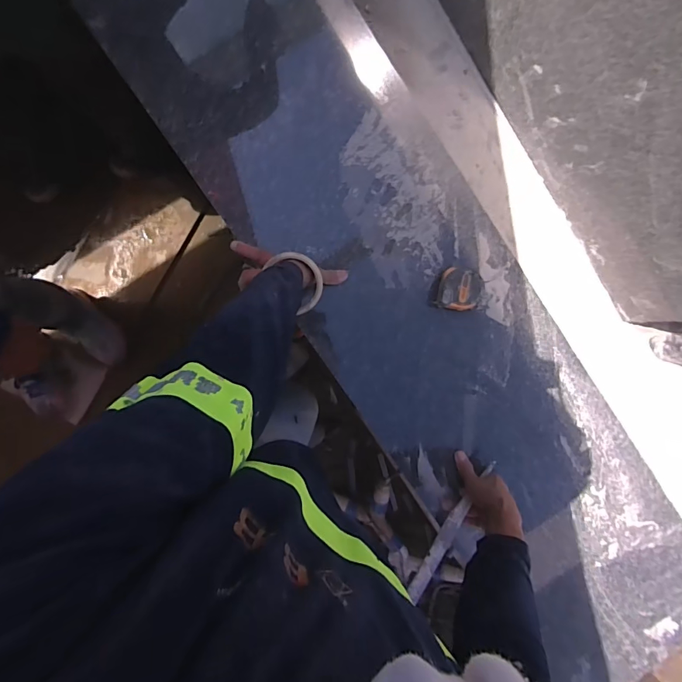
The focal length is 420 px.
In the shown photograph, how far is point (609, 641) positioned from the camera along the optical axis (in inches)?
31.84

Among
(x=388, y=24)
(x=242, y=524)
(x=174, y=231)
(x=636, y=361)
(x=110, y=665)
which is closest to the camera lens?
(x=110, y=665)

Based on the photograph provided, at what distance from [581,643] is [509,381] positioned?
525 millimetres

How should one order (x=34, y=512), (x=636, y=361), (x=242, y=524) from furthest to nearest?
(x=636, y=361), (x=242, y=524), (x=34, y=512)

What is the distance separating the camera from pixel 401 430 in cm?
74.1

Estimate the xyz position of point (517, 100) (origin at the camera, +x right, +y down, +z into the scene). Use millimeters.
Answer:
(292, -397, 702)

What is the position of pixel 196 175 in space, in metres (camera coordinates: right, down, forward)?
(-0.236, -0.271, 0.692)

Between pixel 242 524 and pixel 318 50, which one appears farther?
pixel 318 50

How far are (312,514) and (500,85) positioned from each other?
736mm

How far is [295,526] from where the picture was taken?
30.1 centimetres

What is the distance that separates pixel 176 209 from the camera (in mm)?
1406

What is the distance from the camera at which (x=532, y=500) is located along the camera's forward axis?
0.770m

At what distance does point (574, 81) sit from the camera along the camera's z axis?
0.592 meters

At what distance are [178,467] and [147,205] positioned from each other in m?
1.430

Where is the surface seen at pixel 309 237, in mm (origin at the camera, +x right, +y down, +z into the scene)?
(-52, -171, 703)

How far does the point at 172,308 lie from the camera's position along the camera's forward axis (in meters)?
1.454

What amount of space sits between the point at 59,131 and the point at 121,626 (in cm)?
148.7

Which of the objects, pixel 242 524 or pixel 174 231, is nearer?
pixel 242 524

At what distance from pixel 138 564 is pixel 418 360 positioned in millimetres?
596

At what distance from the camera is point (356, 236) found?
2.346 feet

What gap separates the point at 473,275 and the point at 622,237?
0.236m

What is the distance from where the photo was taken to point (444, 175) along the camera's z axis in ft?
2.376
